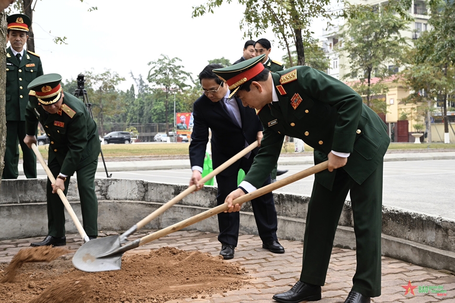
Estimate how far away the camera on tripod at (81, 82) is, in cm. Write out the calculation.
Edge pixels: (80, 73), (81, 89)
Real size ≈ 26.7 cm
Size in pixels = √((81 − 80)² + (89 − 73)²) = 16 px
Focal length ≈ 480 px
Distance from the camera = focal length × real size ÷ size in pixels = 480 × 26.7 ÷ 16 = 801.0 cm
